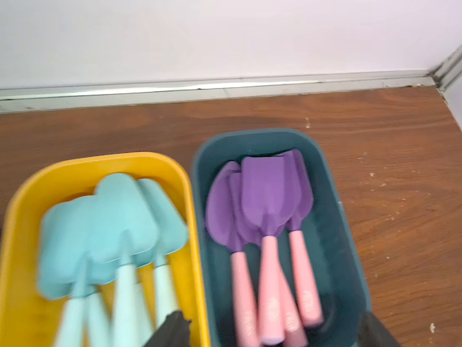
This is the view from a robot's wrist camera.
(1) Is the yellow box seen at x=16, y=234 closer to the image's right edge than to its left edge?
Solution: no
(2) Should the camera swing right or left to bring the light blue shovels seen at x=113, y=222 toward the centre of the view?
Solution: left
